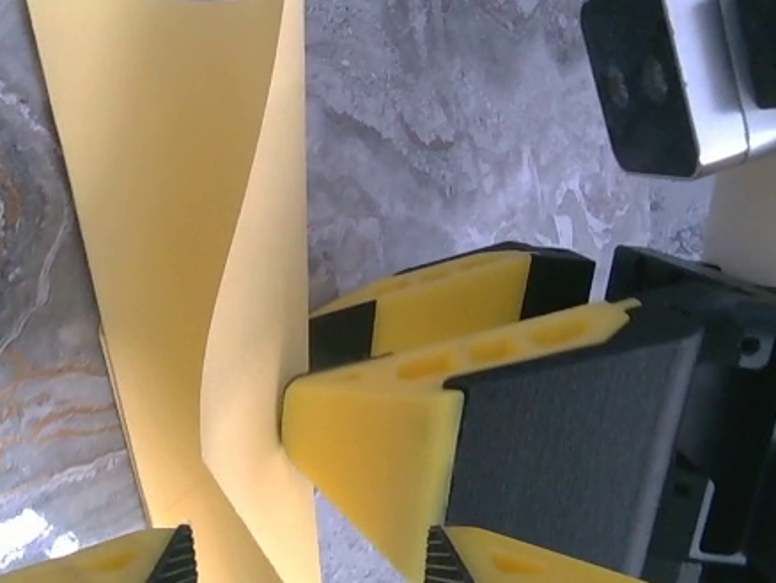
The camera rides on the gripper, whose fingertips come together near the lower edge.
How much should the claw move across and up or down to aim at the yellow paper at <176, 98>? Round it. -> left by 3 cm, then up by 5 cm
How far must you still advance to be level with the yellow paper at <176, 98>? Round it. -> about 8 cm
